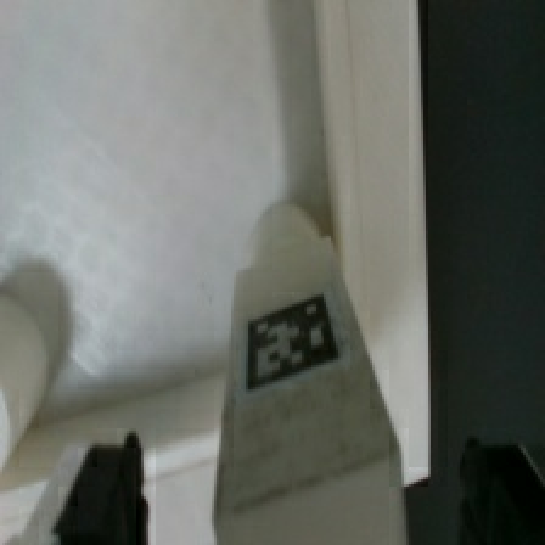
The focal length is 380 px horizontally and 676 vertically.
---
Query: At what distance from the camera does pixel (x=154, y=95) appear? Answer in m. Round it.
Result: It's roughly 0.14 m from the lens.
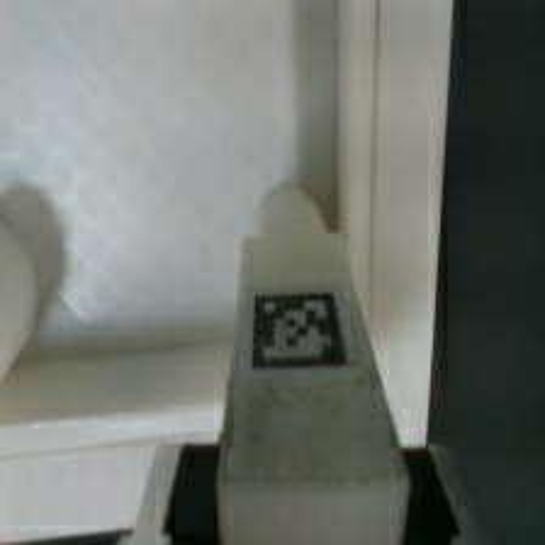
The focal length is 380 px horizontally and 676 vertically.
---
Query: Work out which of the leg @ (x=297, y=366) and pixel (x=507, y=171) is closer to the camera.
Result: The leg @ (x=297, y=366), I think.
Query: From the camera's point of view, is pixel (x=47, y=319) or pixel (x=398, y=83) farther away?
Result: Pixel (x=47, y=319).
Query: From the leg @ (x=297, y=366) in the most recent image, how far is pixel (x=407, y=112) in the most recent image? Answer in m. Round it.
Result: That's roughly 0.06 m.
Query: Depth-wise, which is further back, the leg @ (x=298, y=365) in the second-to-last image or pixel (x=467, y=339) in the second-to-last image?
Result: Pixel (x=467, y=339) in the second-to-last image is more distant.
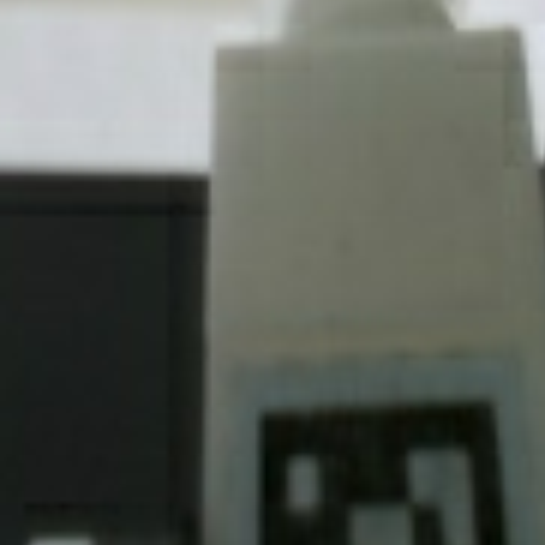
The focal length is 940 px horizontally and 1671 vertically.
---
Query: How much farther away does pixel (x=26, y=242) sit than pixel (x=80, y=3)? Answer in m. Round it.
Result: It's 0.07 m deeper.
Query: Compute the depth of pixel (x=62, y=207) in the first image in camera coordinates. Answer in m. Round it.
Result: I'd say 0.14 m.
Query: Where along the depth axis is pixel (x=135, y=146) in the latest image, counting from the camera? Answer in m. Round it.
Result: Its depth is about 0.15 m.
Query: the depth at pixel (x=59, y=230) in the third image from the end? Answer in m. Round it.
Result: About 0.14 m.
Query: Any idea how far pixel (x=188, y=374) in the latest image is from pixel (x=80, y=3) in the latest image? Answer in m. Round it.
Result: Looks like 0.10 m.
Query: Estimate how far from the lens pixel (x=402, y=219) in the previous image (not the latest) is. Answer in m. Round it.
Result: Roughly 0.12 m.
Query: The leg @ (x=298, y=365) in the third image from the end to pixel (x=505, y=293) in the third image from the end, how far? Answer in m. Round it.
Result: 0.12 m
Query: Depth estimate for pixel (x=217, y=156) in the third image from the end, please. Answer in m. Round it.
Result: Pixel (x=217, y=156) in the third image from the end sits about 0.14 m away.
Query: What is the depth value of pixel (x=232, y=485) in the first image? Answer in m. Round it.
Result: 0.07 m or so.
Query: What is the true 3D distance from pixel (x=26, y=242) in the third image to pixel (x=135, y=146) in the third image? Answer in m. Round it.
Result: Roughly 0.06 m in a straight line.
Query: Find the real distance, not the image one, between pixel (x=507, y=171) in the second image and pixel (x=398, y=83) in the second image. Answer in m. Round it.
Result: About 0.06 m apart.
